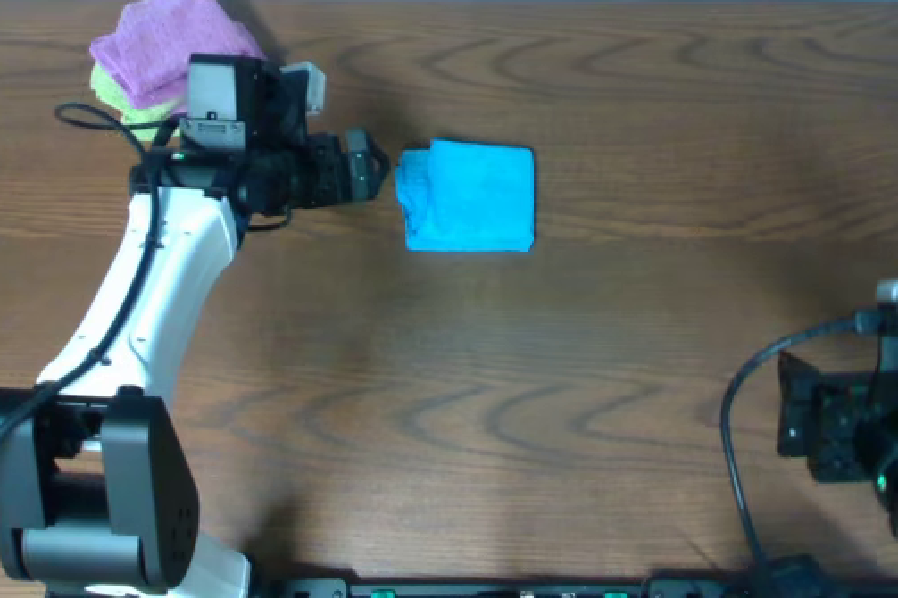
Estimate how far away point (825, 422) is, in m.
0.499
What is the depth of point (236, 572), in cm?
66.3
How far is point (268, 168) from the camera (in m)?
0.680
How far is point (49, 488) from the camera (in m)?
0.462
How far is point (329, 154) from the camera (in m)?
0.729
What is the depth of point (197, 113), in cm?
62.4
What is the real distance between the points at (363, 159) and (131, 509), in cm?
39.2
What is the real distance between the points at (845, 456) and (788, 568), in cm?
23.8
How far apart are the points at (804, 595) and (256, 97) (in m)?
0.605
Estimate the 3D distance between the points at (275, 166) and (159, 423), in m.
0.308
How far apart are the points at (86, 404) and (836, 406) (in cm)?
43.2
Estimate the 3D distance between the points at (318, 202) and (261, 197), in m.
0.113
